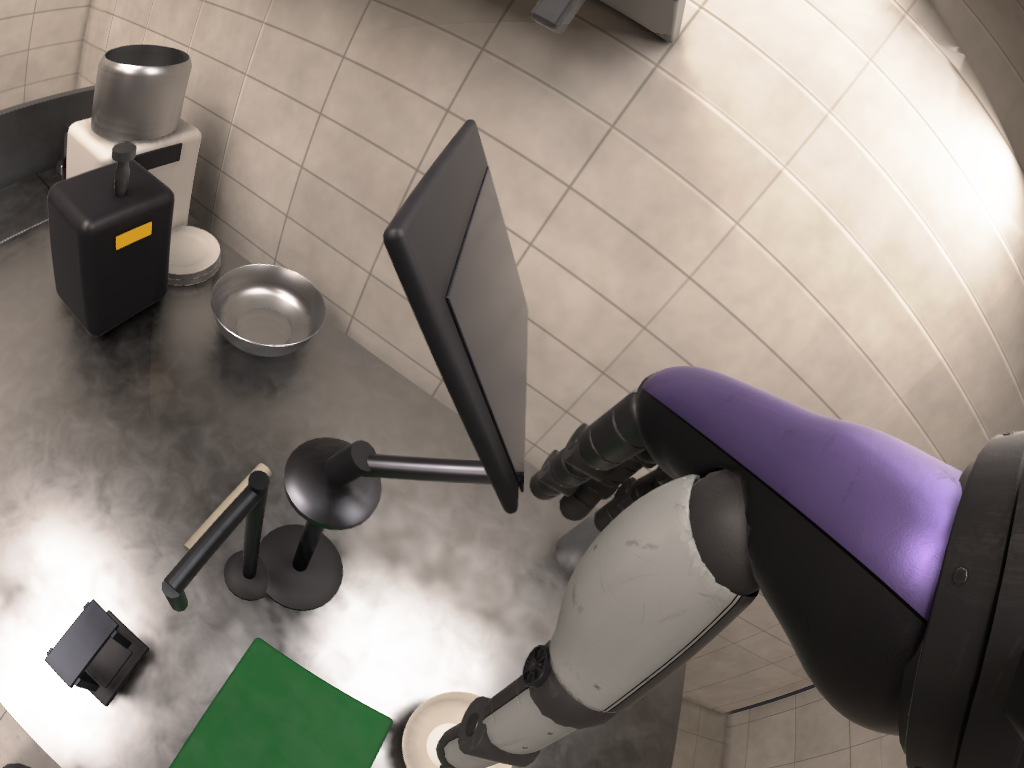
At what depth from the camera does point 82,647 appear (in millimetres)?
322

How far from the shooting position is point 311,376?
3.229ft

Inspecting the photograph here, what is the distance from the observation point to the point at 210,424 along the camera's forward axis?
770 millimetres

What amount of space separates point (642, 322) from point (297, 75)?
3.296 ft

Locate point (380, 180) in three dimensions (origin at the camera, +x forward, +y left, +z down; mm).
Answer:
(949, 299, -463)

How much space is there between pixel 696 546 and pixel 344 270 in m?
1.157

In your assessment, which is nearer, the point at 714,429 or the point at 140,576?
the point at 714,429

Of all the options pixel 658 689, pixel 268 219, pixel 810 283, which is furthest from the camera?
pixel 268 219

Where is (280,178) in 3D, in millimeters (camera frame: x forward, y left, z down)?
(1014, 604, -536)

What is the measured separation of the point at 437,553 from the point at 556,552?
297 mm

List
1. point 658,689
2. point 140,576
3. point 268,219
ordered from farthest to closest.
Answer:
point 268,219 > point 658,689 > point 140,576

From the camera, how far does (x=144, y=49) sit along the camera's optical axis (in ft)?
2.129

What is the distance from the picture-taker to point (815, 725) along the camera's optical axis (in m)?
1.399

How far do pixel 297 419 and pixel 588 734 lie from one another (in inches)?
34.98

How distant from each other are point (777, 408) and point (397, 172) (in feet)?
3.263

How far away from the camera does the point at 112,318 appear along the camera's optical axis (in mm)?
711

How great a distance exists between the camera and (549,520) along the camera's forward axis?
42.29 inches

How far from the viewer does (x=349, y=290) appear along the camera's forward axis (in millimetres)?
1139

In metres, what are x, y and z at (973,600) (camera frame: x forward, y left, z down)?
(0.042, -0.077, 0.036)

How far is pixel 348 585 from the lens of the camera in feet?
2.391

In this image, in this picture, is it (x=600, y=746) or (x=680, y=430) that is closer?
(x=680, y=430)

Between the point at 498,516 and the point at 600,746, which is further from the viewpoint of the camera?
the point at 498,516

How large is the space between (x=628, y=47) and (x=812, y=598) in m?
0.892
